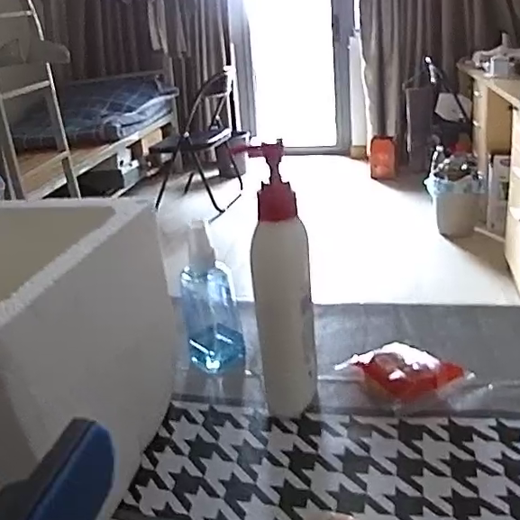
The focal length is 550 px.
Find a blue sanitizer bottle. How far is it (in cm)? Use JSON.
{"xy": [210, 310], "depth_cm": 43.4}
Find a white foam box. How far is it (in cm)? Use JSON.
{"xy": [14, 323], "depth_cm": 23.0}
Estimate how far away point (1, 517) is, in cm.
7.4
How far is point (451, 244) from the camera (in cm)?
247.0
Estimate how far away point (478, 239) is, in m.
2.523
